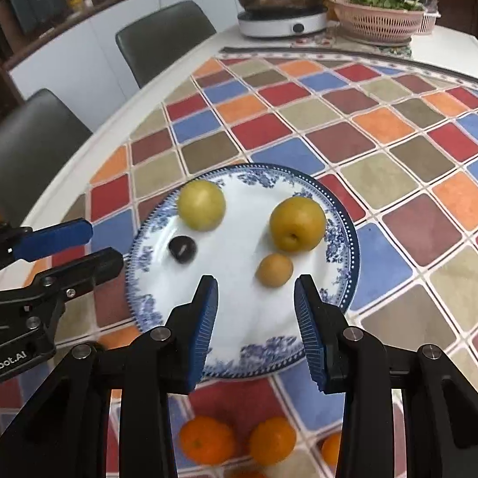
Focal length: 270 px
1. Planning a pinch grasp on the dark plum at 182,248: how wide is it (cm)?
2.5
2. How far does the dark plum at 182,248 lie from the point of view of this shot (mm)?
238
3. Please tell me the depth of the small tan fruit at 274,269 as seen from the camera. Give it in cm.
21.3
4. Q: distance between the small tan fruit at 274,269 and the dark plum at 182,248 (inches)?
3.4
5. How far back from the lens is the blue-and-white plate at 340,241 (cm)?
22.7
